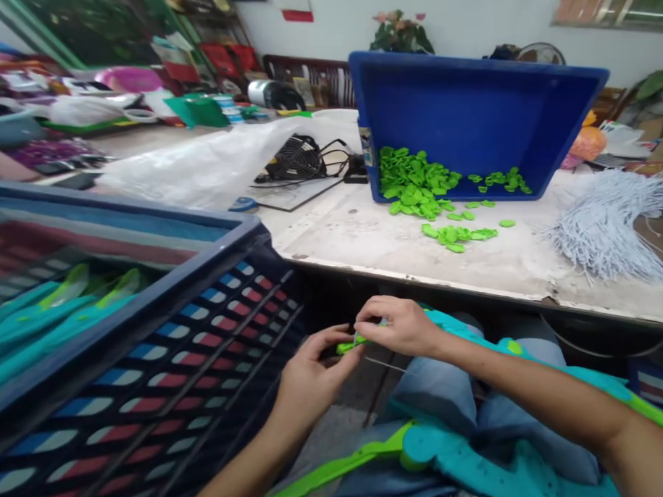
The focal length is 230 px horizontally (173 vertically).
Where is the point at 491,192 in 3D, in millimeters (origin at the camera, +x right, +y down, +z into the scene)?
(431, -214, 536)

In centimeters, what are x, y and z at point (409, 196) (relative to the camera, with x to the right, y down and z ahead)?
(18.5, -17.1, 55.2)

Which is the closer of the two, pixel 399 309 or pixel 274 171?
pixel 399 309

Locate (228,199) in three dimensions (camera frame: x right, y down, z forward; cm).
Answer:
(-20.1, -14.0, 64.8)

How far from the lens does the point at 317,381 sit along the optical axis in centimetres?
26.0

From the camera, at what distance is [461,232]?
1.414 feet

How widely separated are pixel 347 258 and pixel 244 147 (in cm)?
41.0

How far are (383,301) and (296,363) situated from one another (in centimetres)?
12.0

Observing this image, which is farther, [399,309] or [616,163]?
[616,163]

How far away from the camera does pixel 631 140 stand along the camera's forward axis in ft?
2.692

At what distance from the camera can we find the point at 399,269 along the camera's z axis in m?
0.425

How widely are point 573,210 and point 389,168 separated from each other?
0.516 meters

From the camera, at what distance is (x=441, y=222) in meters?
0.493

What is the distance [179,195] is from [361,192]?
0.372 m

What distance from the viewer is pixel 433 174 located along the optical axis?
58.2cm

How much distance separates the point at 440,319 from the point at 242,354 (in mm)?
338

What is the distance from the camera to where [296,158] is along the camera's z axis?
707 millimetres

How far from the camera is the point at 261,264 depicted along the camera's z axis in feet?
1.495

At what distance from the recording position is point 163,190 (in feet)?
2.371

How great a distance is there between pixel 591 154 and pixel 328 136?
2.638 ft
